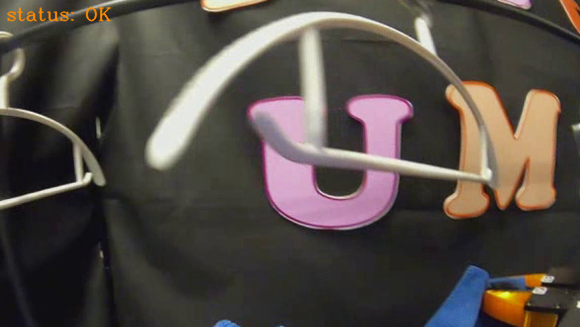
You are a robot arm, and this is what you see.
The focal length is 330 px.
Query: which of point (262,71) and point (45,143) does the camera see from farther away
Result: point (262,71)
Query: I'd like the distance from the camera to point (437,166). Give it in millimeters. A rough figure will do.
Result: 583
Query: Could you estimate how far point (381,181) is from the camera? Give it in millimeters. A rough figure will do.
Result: 612
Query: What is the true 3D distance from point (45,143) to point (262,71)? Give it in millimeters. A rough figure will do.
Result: 425
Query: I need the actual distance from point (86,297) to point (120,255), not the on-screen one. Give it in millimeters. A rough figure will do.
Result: 134
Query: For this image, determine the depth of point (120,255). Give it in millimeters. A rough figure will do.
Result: 613
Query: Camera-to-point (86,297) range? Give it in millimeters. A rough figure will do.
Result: 528
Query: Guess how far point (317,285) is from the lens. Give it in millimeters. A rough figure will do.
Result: 630
